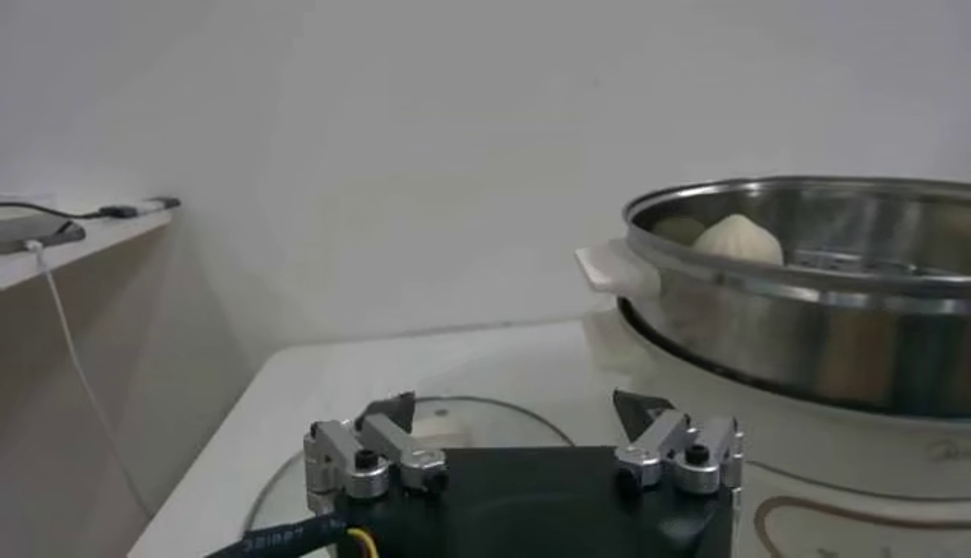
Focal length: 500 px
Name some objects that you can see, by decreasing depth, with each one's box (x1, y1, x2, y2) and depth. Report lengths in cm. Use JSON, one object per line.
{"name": "white steamed bun", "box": [693, 214, 784, 265], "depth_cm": 42.8}
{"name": "white electric cooker", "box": [584, 305, 971, 558], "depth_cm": 28.0}
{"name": "metal steamer pot", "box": [577, 176, 971, 417], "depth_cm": 23.6}

